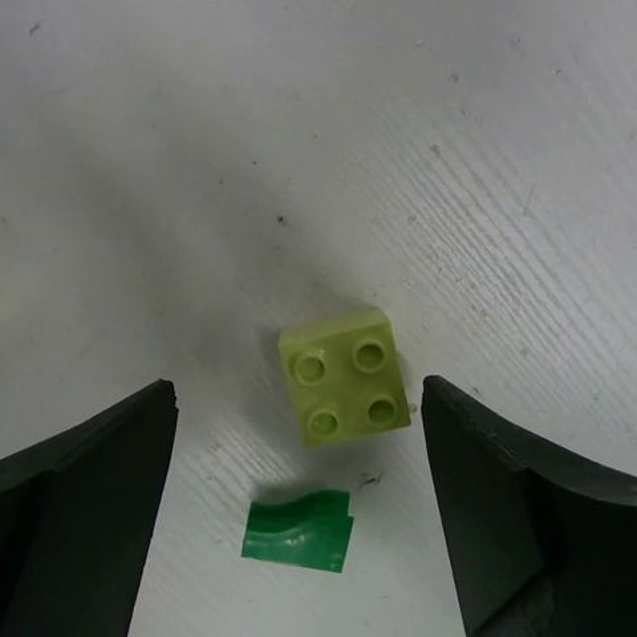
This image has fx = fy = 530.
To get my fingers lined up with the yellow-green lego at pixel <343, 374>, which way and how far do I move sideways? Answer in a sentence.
The left-right offset of the yellow-green lego at pixel <343, 374> with respect to the end effector is 0.012 meters right.

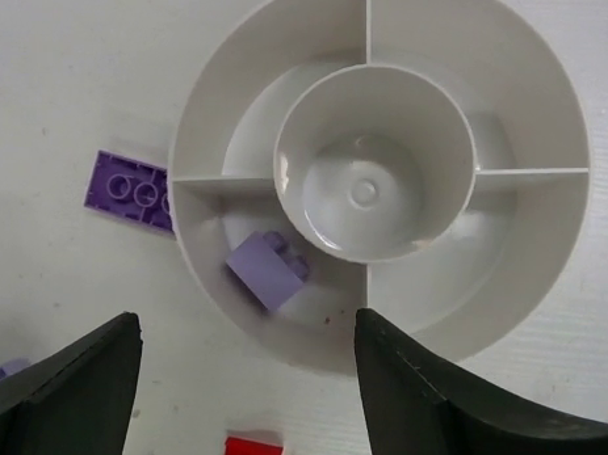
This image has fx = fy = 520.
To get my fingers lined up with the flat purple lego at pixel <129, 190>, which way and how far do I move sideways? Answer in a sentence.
The left-right offset of the flat purple lego at pixel <129, 190> with respect to the end effector is 0.066 meters left.

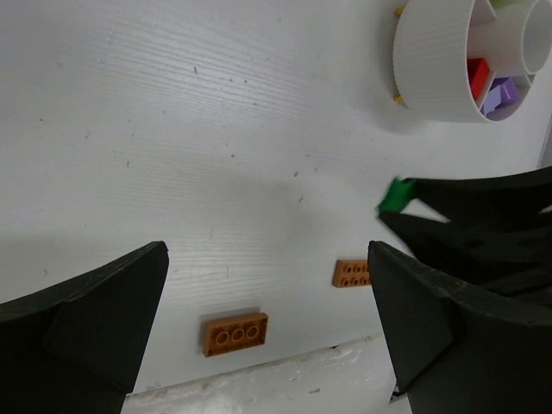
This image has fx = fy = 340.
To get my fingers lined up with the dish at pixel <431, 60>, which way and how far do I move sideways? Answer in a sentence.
The left-right offset of the dish at pixel <431, 60> with respect to the end effector is 0.148 meters right.

